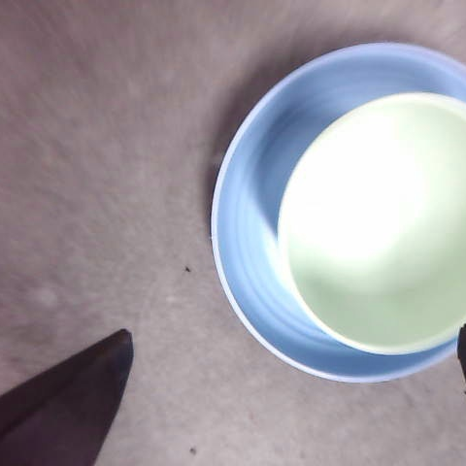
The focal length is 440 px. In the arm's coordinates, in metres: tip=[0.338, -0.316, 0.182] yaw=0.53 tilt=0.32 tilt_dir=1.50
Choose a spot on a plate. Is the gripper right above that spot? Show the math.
Plate: pixel (252, 223)
Spot straight below the gripper: (254, 258)
Gap right in the image: about -0.001 m
Gap up in the image: about 0.022 m
Image right, in the arm's axes = (cos(yaw), sin(yaw)) = (cos(0.53), sin(0.53)) = (0.863, 0.506)
Image up, in the arm's axes = (-sin(yaw), cos(yaw)) = (-0.506, 0.863)
Move = gap right * image right + gap up * image up = -0.001 * (0.863, 0.506) + 0.022 * (-0.506, 0.863) = (-0.012, 0.018) m
Goal = tip + move = (0.338, -0.316) + (-0.012, 0.018) = (0.326, -0.298) m
Distance to move = sqrt((-0.012)^2 + 0.018^2) = 0.022 m
Lined up (within 0.02 m)? 0.022 >= 0.02, so no
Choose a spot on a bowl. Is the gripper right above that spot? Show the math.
Bowl: pixel (402, 218)
Spot straight below the gripper: (254, 258)
Gap right in the image: about 0.098 m
Gap up in the image: about 0.023 m
Image right, in the arm's axes = (cos(yaw), sin(yaw)) = (cos(0.53), sin(0.53)) = (0.863, 0.506)
Image up, in the arm's axes = (-sin(yaw), cos(yaw)) = (-0.506, 0.863)
Move = gap right * image right + gap up * image up = 0.098 * (0.863, 0.506) + 0.023 * (-0.506, 0.863) = (0.073, 0.069) m
Goal = tip + move = (0.338, -0.316) + (0.073, 0.069) = (0.411, -0.247) m
Distance to move = sqrt(0.073^2 + 0.069^2) = 0.100 m
Lined up (within 0.02 m)? 0.100 >= 0.02, so no
